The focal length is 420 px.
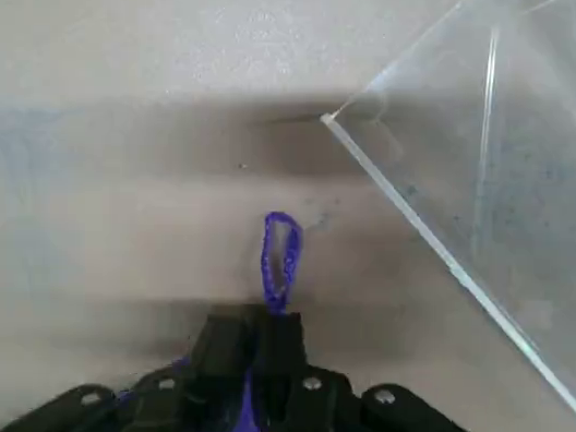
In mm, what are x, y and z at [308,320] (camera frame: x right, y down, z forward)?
(8, 44, 178)

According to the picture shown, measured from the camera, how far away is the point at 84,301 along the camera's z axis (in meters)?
0.182

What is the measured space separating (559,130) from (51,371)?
23.4cm

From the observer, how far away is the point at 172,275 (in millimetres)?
176

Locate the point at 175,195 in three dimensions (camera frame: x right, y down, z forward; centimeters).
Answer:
(-4.5, -0.8, 16.6)

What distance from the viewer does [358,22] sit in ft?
0.473

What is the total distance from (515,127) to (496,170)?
1.7 centimetres

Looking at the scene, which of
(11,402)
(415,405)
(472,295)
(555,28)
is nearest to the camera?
(415,405)

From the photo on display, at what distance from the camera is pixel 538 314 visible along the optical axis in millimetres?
171

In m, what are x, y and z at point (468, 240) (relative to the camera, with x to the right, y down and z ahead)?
(0.070, 0.009, 0.164)

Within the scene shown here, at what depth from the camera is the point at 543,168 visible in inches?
6.08

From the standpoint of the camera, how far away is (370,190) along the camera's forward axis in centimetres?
16.1

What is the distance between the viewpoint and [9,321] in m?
0.187

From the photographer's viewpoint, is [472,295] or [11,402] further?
[11,402]

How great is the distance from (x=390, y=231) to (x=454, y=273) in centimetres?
3.1

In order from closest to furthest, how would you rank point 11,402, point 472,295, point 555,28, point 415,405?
point 415,405 < point 555,28 < point 472,295 < point 11,402

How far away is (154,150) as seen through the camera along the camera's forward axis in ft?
0.529

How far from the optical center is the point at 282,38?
147 millimetres

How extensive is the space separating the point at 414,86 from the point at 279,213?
0.068 metres

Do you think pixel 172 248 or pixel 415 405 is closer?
pixel 415 405

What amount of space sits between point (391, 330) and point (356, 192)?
6.1cm

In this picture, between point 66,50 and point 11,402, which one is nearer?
point 66,50

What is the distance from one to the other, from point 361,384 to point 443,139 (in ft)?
0.358
